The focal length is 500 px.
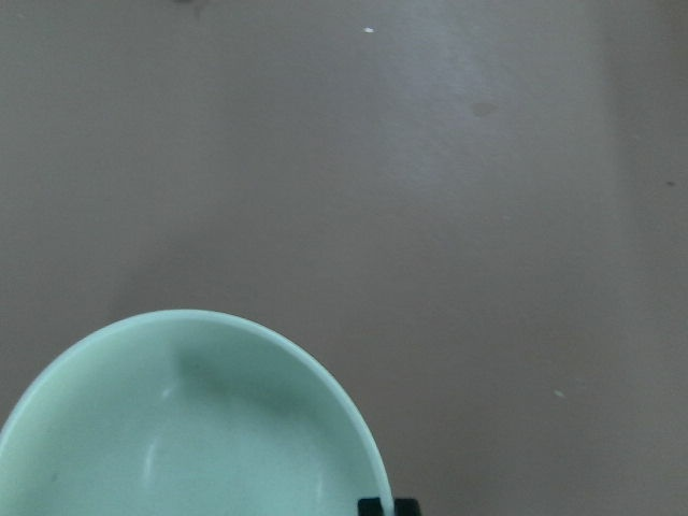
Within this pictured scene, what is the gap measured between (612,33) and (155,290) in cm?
28.5

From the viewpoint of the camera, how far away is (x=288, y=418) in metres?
0.217

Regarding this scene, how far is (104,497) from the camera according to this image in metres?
0.201

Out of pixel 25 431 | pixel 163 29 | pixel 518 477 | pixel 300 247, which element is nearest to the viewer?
pixel 25 431

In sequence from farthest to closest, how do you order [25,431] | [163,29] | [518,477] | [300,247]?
[163,29] → [300,247] → [518,477] → [25,431]

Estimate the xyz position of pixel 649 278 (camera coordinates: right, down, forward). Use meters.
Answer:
(0.152, 0.011, 0.248)

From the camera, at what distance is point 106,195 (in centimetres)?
28.0

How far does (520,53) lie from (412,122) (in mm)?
71

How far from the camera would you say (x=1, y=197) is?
0.926 feet

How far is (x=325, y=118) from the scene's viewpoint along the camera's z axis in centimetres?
27.9

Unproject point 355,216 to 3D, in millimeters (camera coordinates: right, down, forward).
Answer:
(5, -21, 267)

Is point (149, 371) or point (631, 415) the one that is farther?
point (631, 415)

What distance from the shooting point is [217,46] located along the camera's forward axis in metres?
0.293

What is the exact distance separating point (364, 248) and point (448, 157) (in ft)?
0.221

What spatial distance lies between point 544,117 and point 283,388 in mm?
195

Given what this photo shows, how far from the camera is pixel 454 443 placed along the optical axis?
23.8 centimetres

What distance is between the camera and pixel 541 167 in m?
0.263

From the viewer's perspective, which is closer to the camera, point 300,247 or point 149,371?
point 149,371

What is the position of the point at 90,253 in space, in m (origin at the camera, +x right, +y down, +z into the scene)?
(-0.140, -0.002, 0.272)

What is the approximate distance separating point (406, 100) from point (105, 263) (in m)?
0.188

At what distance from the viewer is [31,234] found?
0.276 m

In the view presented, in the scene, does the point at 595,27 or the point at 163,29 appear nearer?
the point at 595,27

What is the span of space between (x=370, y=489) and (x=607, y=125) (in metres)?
0.218
